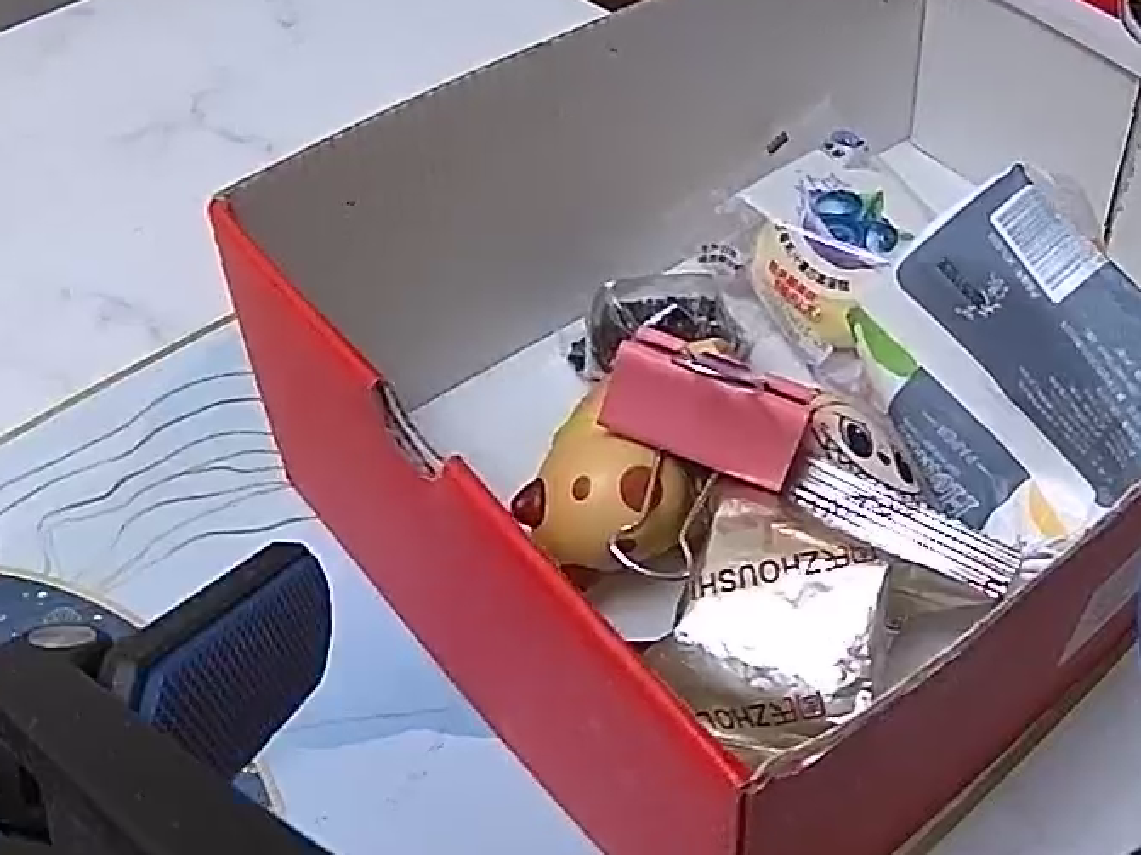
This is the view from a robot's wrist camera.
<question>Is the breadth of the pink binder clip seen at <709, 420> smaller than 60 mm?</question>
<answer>Yes.</answer>
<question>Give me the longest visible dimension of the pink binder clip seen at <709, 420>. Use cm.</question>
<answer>5.1 cm.</answer>
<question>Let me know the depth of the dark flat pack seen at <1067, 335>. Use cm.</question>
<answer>31.7 cm.</answer>
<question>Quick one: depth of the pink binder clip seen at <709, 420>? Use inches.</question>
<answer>12.4 in.</answer>
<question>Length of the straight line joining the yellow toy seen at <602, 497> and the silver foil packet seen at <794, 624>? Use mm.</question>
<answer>60 mm.</answer>
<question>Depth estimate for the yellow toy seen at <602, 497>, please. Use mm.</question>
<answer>314 mm.</answer>
